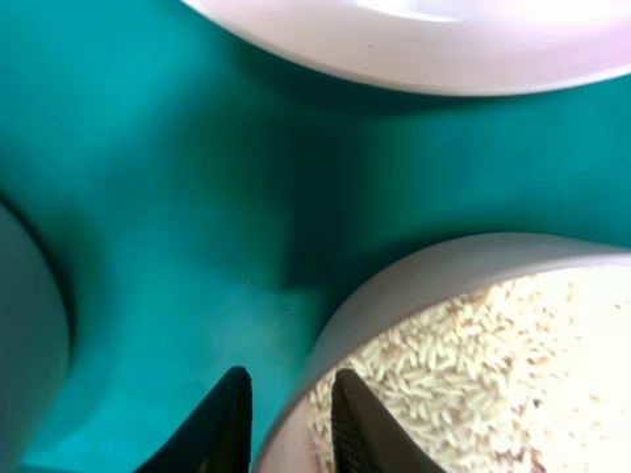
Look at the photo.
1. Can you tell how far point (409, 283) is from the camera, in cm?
11 cm
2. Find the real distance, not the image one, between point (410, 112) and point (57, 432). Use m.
0.15 m
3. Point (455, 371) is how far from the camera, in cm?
12 cm
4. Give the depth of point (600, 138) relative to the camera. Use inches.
4 in
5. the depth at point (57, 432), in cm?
14 cm
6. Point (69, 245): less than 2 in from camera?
No
